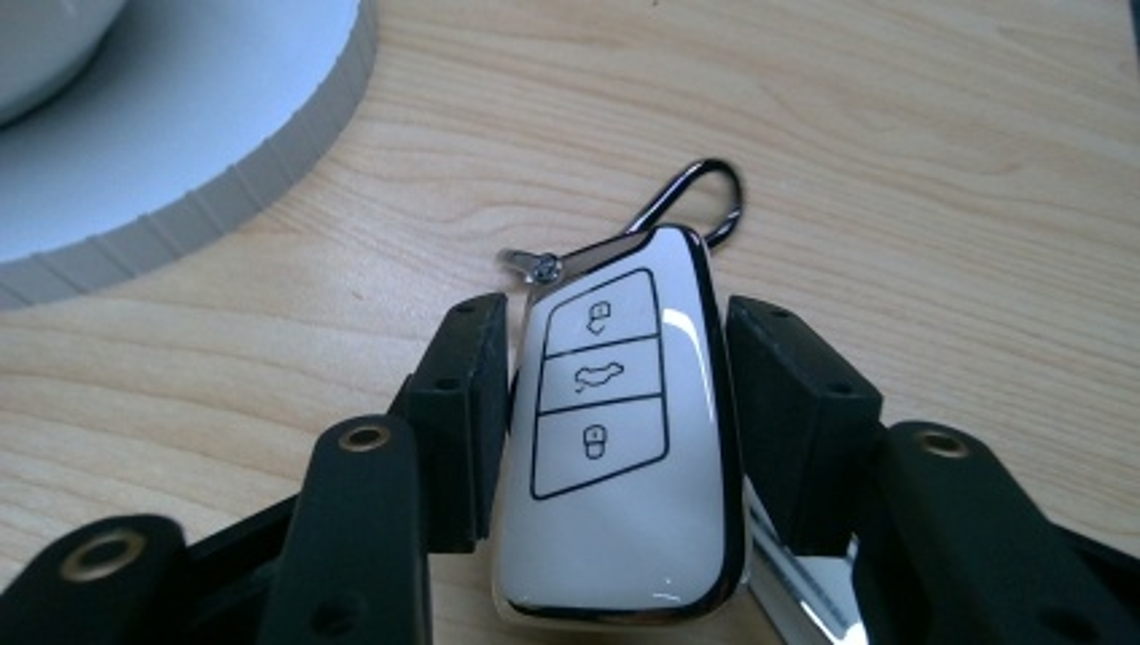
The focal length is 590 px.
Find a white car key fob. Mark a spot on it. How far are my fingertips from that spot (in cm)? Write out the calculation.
Where the fingertips would meet: at (615, 356), depth ≈ 11.2 cm
White car key fob: at (619, 528), depth ≈ 8.3 cm
Ahead = object depth − fingertip depth = 8.3 − 11.2 = -2.9 cm
Right of the fingertips ≈ -0.2 cm
Down from the fingertips ≈ 2.3 cm
Total distance = √(ahead² + right² + down²) = √((-2.9)² + (-0.2)² + 2.3²) = 3.7 cm
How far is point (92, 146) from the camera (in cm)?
12.8
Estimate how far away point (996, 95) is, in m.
0.18
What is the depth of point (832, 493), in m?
0.07
